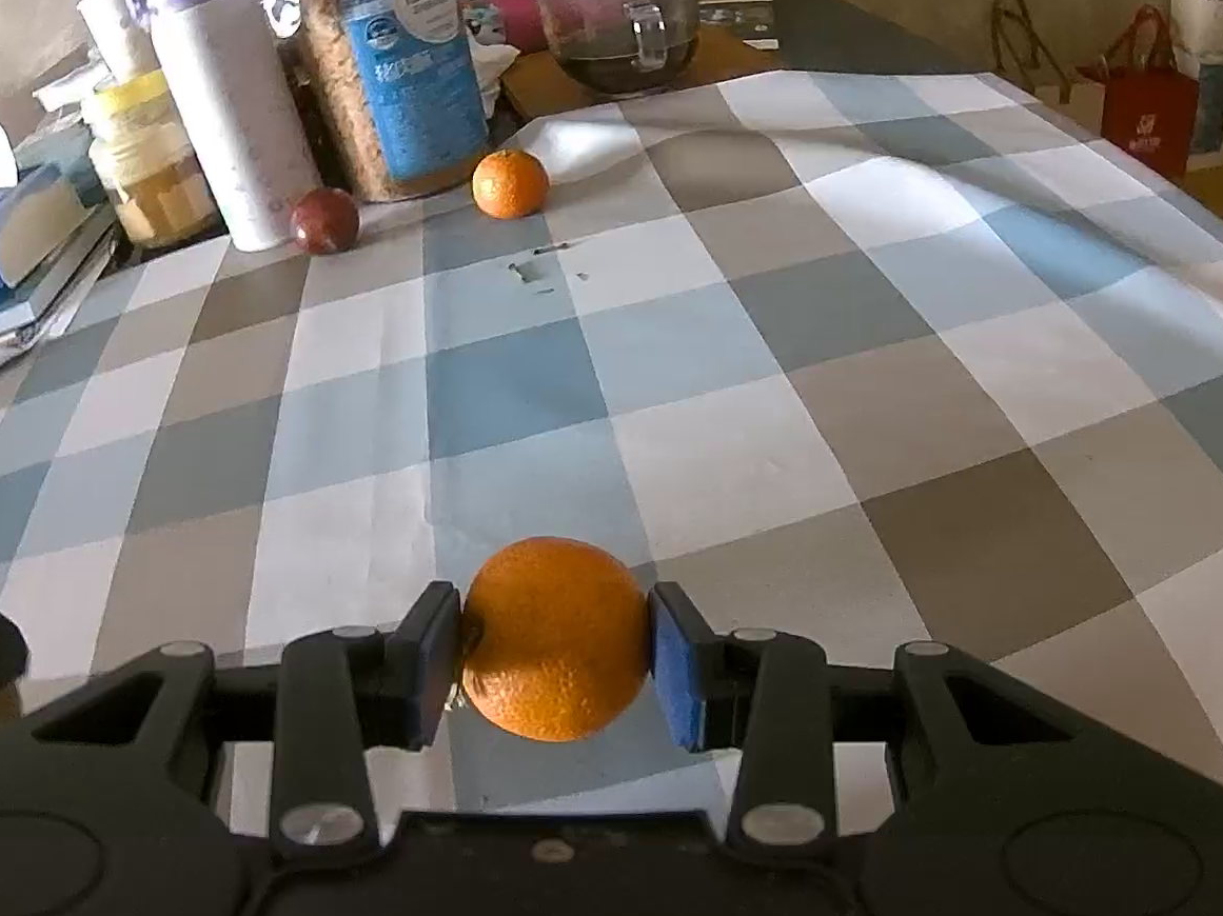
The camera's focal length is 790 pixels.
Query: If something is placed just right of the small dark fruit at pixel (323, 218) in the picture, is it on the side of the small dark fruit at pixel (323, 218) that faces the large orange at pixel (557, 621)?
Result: yes
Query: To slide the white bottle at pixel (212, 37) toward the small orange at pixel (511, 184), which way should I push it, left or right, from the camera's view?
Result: right
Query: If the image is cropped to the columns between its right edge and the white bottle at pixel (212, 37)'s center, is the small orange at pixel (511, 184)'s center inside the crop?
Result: yes
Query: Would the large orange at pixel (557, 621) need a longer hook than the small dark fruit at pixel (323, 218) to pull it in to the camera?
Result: no
